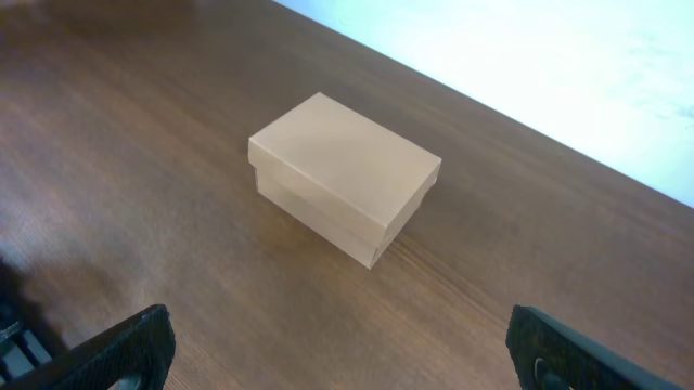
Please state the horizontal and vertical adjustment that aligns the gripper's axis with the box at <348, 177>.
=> Shift 0.3 centimetres right and 7.8 centimetres down.
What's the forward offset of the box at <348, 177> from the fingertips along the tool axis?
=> Roughly 30.1 centimetres ahead of the tips.
